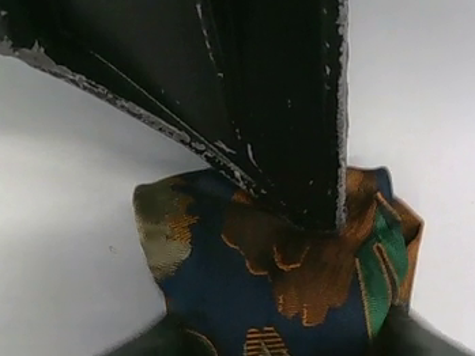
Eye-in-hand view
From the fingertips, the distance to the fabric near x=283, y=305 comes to 0.032 m.
